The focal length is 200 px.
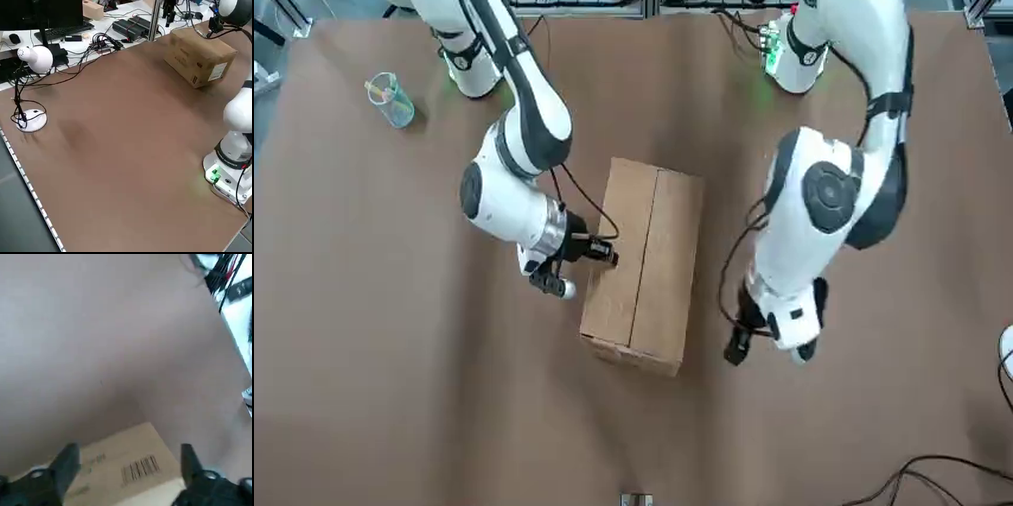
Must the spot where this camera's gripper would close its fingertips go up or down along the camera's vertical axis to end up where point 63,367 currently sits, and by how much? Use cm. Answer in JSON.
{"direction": "up", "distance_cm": 7.6}

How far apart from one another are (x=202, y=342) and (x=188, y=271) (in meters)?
0.15

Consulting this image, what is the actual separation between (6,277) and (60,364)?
17.6 cm

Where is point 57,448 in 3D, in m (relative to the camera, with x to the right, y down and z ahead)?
(-0.143, 0.143, 0.433)

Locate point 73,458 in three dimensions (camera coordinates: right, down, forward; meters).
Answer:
(-0.036, 0.053, 0.140)

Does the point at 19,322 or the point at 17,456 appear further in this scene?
the point at 17,456

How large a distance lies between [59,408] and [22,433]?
88mm

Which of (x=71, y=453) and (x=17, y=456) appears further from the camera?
(x=17, y=456)

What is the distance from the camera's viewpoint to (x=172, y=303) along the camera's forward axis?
1.382 feet

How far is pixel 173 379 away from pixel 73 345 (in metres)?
0.22

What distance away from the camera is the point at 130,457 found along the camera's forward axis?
336mm

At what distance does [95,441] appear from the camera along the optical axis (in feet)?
1.45

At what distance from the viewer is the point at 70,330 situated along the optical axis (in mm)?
405

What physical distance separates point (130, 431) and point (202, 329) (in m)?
0.27

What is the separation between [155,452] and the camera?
323mm

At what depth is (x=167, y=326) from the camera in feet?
1.40

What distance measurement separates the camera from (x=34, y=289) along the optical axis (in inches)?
15.29

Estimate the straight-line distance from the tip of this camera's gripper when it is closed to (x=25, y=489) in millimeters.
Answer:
80

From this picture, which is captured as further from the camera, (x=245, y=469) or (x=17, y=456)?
(x=245, y=469)

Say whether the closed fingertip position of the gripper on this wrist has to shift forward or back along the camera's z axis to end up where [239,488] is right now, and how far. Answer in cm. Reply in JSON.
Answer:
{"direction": "back", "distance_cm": 6.2}

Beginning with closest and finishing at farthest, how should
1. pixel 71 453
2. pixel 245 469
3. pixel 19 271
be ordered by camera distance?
pixel 71 453
pixel 19 271
pixel 245 469

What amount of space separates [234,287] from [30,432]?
532 millimetres

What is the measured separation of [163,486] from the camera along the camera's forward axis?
256 millimetres

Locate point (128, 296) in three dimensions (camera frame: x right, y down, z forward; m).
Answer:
(0.005, -0.166, 0.409)

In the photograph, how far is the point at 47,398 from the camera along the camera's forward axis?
417 mm

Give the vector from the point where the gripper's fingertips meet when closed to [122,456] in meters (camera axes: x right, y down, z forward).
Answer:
(-0.009, 0.078, 0.190)

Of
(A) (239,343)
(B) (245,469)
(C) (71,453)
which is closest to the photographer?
(C) (71,453)
